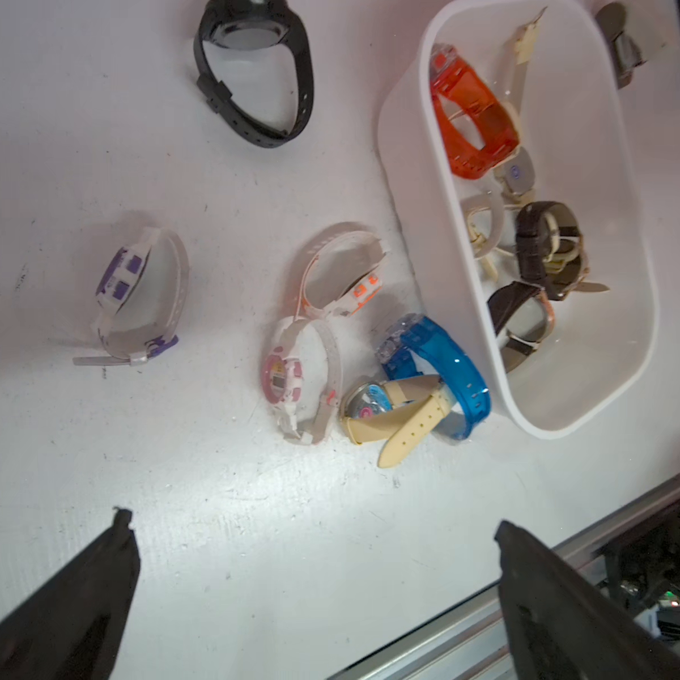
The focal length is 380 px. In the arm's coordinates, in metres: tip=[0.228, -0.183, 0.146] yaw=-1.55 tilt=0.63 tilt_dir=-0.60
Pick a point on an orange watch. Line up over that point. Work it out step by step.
Orange watch: pixel (459, 86)
Where the gripper would land: (220, 434)
Gap right in the picture ≈ 0.145 m
Gap up in the picture ≈ 0.205 m
Picture right, in the arm's axes = (cos(yaw), sin(yaw)) = (cos(-1.55), sin(-1.55)) = (0.021, -1.000)
Picture up, in the arm's axes = (-sin(yaw), cos(yaw)) = (1.000, 0.021)
Move = gap right · picture right + gap up · picture up = 0.145 · (0.021, -1.000) + 0.205 · (1.000, 0.021) = (0.208, -0.141) m
New position = tip + move = (0.228, -0.183) + (0.208, -0.141) = (0.436, -0.324) m
Distance to move = √(0.208² + (-0.141)²) = 0.251 m
Lined up already (within 0.02 m)? 0.251 ≥ 0.02, so no
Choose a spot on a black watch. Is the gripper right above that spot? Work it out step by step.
Black watch: pixel (239, 24)
Where the gripper would land: (220, 434)
Gap right in the picture ≈ 0.003 m
Gap up in the picture ≈ 0.203 m
Picture right, in the arm's axes = (cos(yaw), sin(yaw)) = (cos(-1.55), sin(-1.55)) = (0.021, -1.000)
Picture up, in the arm's axes = (-sin(yaw), cos(yaw)) = (1.000, 0.021)
Move = gap right · picture right + gap up · picture up = 0.003 · (0.021, -1.000) + 0.203 · (1.000, 0.021) = (0.203, 0.001) m
New position = tip + move = (0.228, -0.183) + (0.203, 0.001) = (0.431, -0.182) m
Distance to move = √(0.203² + 0.001²) = 0.203 m
Lined up (within 0.02 m)? 0.203 ≥ 0.02, so no
